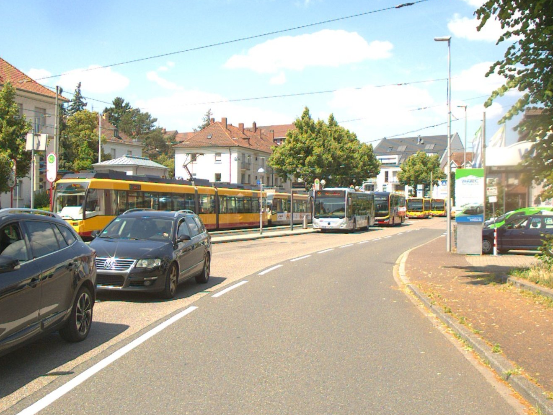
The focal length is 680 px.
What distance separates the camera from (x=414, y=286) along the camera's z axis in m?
14.1

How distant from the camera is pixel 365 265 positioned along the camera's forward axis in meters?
20.4

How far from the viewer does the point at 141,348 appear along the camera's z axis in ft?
24.2

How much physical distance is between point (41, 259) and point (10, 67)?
53383 mm

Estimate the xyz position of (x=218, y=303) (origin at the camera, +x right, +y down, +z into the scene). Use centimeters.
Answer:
(-96, 151, 1119)

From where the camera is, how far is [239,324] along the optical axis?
30.3ft

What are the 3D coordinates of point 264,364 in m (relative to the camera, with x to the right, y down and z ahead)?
(-0.12, 1.51, 6.84)

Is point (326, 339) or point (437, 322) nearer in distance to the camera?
point (326, 339)

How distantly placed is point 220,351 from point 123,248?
4.41 meters

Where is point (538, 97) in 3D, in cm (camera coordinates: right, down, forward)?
(491, -198, 1303)

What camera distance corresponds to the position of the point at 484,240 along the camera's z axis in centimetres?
2625

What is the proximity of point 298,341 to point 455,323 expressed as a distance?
2.65 metres

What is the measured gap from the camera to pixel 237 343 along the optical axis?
7.75 metres

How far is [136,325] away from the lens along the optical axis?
29.0ft

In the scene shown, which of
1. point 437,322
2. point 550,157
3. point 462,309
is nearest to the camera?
point 437,322

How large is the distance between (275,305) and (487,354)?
4220 mm

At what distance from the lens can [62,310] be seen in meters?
7.11

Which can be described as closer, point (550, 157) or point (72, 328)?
point (72, 328)

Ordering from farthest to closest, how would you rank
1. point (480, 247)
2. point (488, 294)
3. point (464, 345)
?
point (480, 247), point (488, 294), point (464, 345)

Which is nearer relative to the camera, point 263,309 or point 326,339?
point 326,339

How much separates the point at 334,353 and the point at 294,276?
8.79 m

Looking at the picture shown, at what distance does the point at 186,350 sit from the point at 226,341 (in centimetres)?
65

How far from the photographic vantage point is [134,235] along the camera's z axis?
44.9 feet
